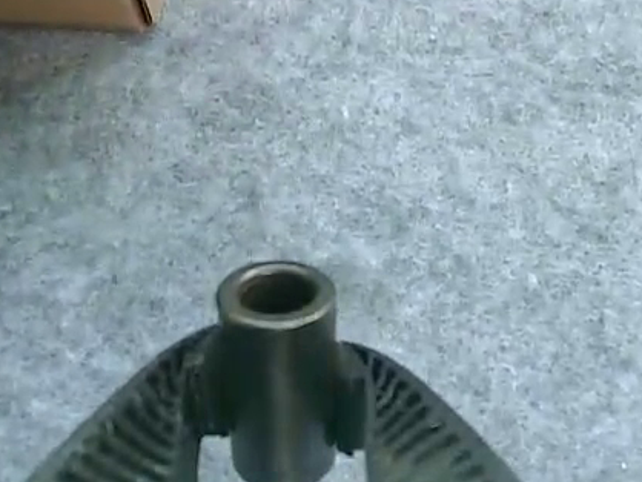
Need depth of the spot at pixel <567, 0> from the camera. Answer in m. 0.189
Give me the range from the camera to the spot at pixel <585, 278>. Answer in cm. 16.6
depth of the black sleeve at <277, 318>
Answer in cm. 10.3
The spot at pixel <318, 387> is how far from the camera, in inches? 4.4
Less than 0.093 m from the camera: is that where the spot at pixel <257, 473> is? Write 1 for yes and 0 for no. 0
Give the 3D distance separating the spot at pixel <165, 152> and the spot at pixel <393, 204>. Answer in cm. 5.9
